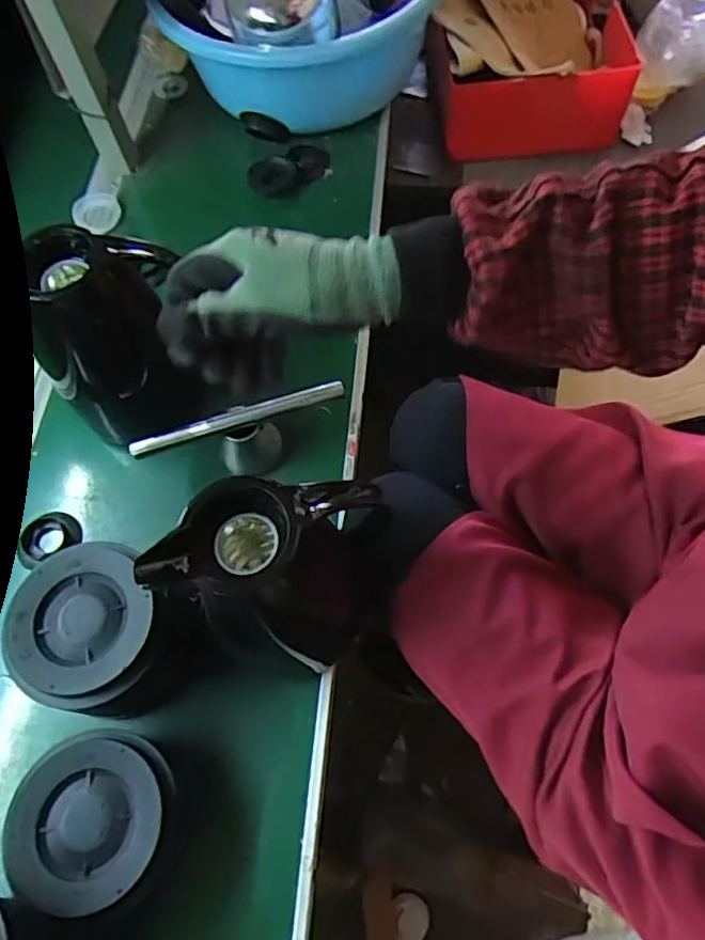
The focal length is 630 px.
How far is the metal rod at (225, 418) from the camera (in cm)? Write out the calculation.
Endpoints: (128, 450), (343, 387)
Real size: about 20.7 cm
Size in pixels = sqrt((343 - 128)^2 + (450 - 387)^2) = 224 px
Distance from the camera = focal length * real size / size in pixels = 630 * 20.7 / 224 = 58.2 cm
